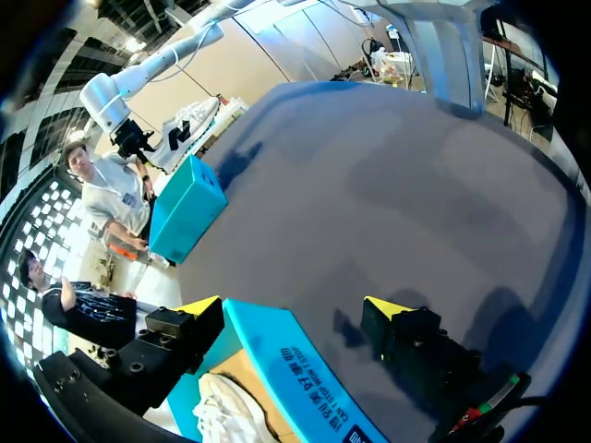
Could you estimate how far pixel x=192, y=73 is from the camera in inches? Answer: 58.2 inches
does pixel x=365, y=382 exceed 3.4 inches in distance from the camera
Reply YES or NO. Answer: YES
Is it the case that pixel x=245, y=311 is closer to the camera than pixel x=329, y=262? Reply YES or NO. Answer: YES
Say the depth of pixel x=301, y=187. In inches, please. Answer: 17.9 inches
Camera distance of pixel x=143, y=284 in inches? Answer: 117.8 inches
